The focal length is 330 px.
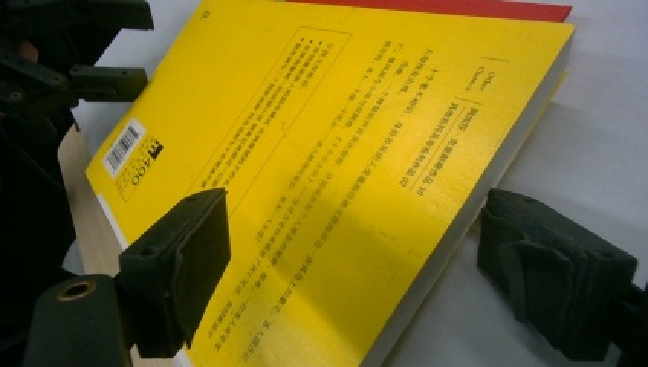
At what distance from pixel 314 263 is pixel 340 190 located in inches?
1.00

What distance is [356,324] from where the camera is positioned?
9.3cm

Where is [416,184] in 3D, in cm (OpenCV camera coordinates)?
(2.8, 0.0, 9.8)

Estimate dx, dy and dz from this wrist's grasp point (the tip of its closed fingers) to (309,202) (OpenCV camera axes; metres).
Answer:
(-0.014, -0.002, 0.004)

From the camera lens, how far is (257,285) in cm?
11.6

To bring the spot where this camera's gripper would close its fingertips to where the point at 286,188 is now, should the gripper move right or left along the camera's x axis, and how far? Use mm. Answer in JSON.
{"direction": "left", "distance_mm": 23}

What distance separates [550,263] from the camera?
0.065 m

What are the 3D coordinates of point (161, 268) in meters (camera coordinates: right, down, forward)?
(-0.031, 0.016, 0.062)

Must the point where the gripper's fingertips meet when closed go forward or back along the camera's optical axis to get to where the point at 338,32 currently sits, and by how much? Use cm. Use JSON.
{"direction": "forward", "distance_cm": 2.6}

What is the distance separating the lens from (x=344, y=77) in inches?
5.04

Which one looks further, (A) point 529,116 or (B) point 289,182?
(B) point 289,182

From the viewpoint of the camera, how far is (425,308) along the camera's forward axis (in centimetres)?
10.4

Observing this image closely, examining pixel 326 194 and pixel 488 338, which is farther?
pixel 326 194

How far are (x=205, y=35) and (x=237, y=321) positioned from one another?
0.552ft

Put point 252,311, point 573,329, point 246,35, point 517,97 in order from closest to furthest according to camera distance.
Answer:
point 573,329, point 517,97, point 252,311, point 246,35

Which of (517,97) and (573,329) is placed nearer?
(573,329)

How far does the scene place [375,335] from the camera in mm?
90

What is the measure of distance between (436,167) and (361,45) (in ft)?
0.201

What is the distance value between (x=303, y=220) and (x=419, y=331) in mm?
51

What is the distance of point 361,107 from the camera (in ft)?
0.389

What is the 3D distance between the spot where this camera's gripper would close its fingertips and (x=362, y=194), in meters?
0.009

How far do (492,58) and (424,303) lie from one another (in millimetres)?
78

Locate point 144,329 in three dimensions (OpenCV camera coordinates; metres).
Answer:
(-0.036, 0.029, 0.066)

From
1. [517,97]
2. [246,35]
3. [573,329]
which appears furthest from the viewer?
[246,35]

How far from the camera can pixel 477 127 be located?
0.309 ft

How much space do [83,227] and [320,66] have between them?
0.909 ft

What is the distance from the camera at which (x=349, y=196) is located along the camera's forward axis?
4.29 inches
